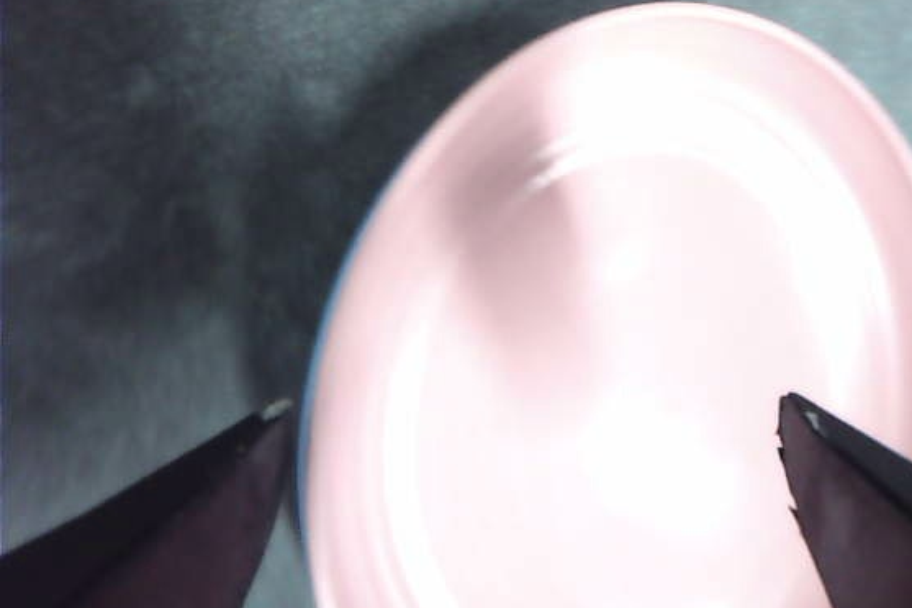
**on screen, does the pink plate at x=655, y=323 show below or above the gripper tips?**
Above.

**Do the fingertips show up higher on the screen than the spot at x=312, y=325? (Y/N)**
N.

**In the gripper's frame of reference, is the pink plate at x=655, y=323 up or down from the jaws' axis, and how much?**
Down by 21mm.

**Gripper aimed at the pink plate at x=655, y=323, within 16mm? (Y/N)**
N.

